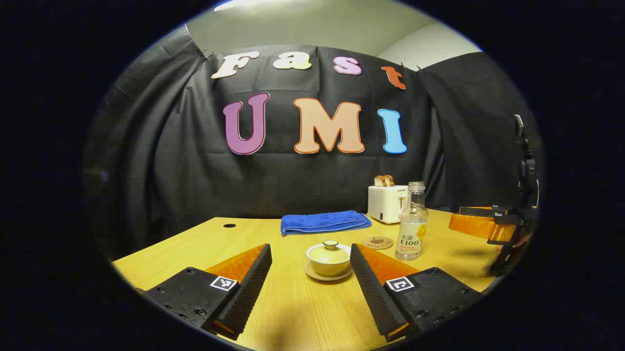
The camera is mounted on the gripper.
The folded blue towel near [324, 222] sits 22.3 in from the camera.
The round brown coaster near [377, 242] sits 14.9 in from the camera.
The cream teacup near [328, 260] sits 8.9 in from the camera.
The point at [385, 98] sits 27.6 in from the camera.
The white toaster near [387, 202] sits 20.6 in from the camera.
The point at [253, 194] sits 26.3 in from the camera.
